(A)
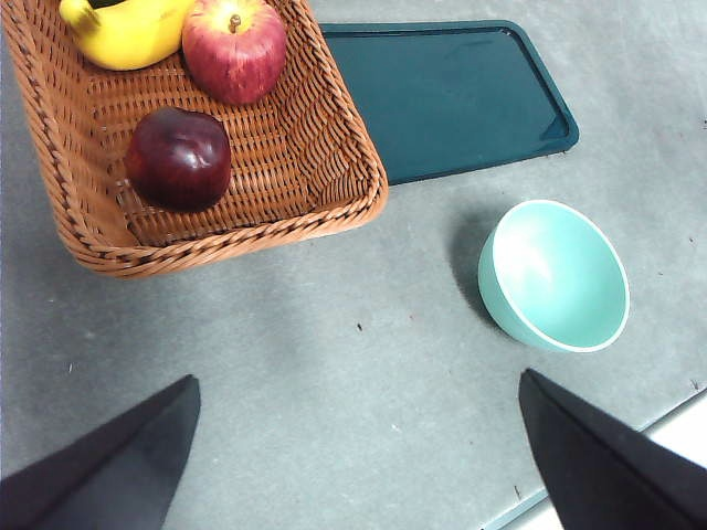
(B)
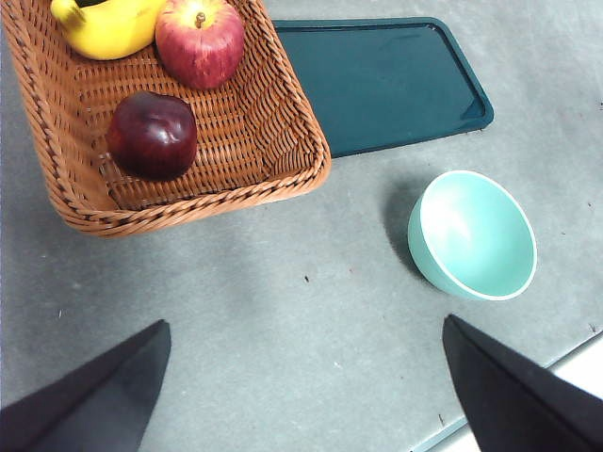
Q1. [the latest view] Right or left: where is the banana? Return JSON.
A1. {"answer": "left"}

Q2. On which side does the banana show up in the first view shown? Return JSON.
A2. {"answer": "left"}

